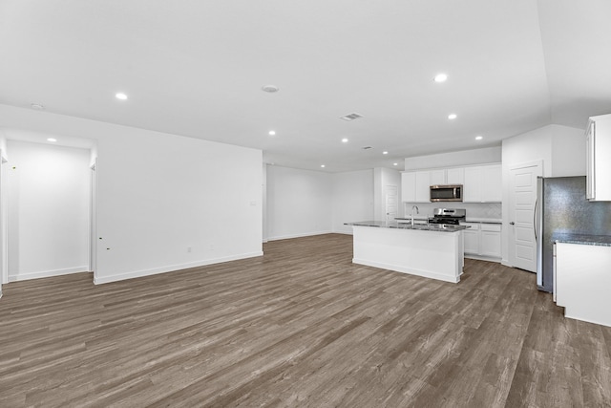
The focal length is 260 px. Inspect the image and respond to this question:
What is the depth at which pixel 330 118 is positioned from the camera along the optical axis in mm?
4355

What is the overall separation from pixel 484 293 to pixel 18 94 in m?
6.97

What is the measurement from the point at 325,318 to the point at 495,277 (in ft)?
11.9

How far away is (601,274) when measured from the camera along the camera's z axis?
305 cm

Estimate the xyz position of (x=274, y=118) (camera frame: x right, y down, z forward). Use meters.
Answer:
(-0.51, -1.42, 4.34)

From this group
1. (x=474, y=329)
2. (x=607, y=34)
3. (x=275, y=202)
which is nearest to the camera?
(x=607, y=34)

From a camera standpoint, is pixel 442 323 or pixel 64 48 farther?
pixel 442 323

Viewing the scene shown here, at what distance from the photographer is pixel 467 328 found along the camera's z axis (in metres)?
2.89

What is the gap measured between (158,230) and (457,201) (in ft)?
23.2

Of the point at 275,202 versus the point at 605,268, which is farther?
the point at 275,202

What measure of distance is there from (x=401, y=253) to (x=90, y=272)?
20.6 feet

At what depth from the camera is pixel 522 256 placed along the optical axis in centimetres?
521

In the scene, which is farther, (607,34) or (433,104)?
(433,104)

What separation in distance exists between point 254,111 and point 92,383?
3558 millimetres

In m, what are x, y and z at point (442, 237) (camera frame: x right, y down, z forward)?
(2.43, 0.59, 4.67)

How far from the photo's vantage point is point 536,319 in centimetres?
310

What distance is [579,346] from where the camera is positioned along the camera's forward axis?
2533mm

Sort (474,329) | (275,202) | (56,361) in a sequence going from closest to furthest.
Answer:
1. (56,361)
2. (474,329)
3. (275,202)

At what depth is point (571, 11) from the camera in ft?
5.90

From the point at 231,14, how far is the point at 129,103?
103 inches

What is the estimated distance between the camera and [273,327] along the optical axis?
9.61ft

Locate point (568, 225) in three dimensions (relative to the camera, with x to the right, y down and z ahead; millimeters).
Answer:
(3871, 323, 3867)

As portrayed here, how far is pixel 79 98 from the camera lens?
3527mm
